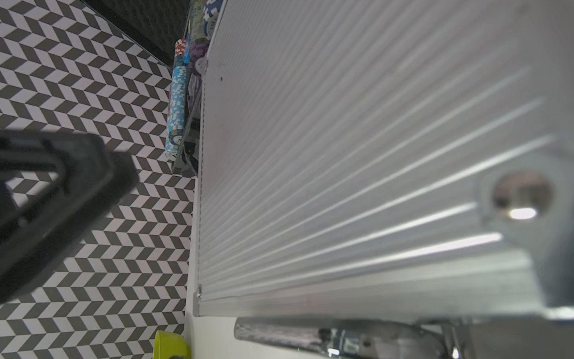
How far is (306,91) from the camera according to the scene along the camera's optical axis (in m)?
0.096

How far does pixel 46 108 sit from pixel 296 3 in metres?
0.598

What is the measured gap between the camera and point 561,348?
0.070 m

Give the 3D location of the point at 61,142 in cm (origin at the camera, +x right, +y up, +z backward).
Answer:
(-8.0, 1.2, -8.8)

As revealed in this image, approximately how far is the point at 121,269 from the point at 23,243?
1.664ft

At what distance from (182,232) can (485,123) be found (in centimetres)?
60.9

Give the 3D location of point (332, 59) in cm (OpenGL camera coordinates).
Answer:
(1.3, 3.3, -8.7)

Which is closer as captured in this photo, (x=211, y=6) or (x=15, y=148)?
(x=15, y=148)

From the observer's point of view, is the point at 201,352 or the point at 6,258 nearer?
the point at 6,258

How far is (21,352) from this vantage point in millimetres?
387

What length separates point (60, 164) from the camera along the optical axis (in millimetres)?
88

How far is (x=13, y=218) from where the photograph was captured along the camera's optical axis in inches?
3.11

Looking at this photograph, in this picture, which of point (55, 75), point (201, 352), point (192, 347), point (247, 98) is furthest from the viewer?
point (55, 75)

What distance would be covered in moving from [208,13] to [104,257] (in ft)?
1.515

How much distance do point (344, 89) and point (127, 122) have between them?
0.613m

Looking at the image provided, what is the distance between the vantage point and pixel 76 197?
8.9 centimetres

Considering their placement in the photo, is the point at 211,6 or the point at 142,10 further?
the point at 142,10

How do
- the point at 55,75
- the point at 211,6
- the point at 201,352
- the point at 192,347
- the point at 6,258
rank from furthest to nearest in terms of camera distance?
the point at 55,75
the point at 192,347
the point at 201,352
the point at 211,6
the point at 6,258

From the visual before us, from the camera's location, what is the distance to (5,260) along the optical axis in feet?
0.262

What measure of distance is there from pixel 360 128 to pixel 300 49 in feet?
0.155

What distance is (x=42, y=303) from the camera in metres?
0.417

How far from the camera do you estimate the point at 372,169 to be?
2.60 inches

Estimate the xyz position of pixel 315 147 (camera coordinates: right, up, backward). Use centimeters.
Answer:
(0.8, 0.9, -8.7)
